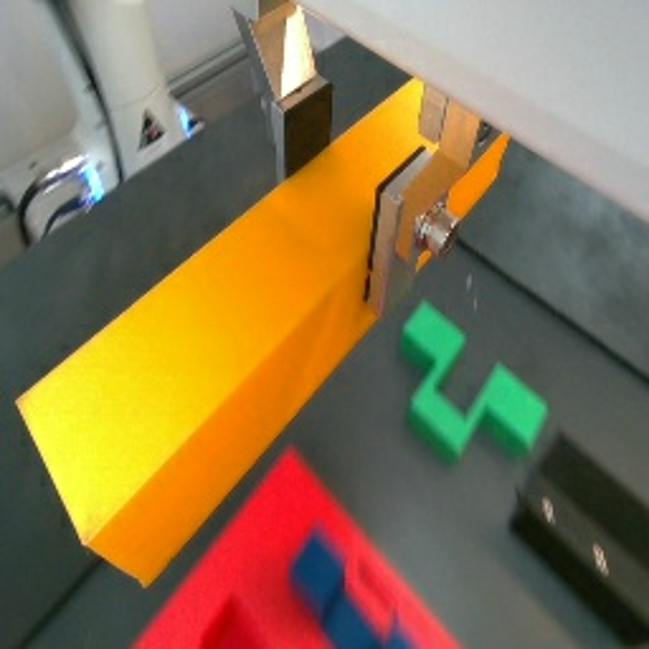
How far away from the viewer does pixel (252, 589) sit?
A: 149 mm
B: 71 mm
C: 313 mm
C
Which would the camera see as farther away: pixel (566, 419) or pixel (110, 624)?
A: pixel (566, 419)
B: pixel (110, 624)
A
In this picture, how far from the camera is pixel (589, 287)?
A: 266 mm
B: 496 mm
B
